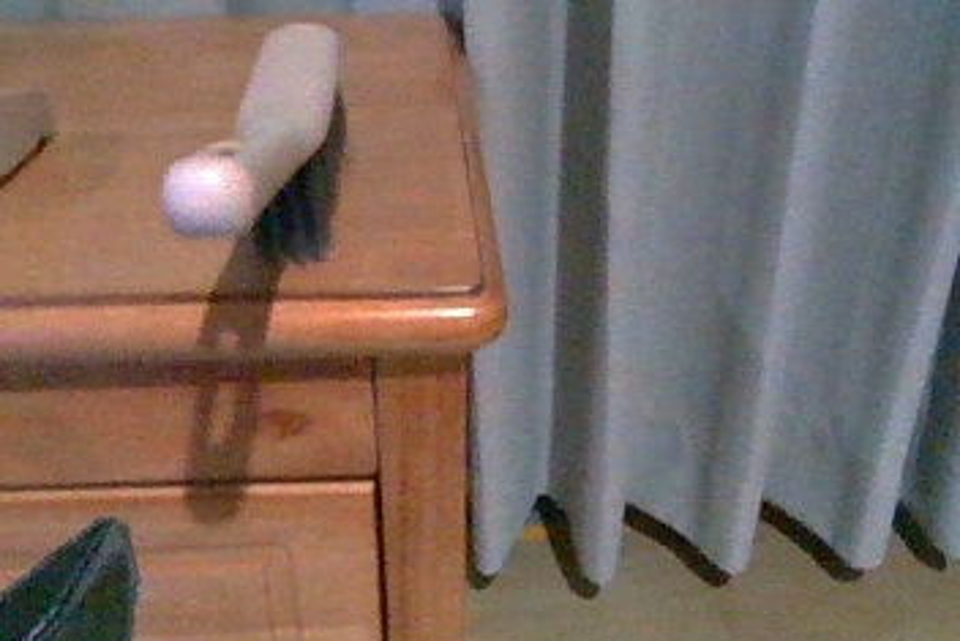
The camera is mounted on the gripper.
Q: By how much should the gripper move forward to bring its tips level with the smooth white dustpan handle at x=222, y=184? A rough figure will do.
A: 10in
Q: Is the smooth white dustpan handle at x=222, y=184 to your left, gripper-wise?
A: yes
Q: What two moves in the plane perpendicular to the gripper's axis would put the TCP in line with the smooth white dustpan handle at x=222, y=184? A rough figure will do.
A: left: 4in / down: 3in
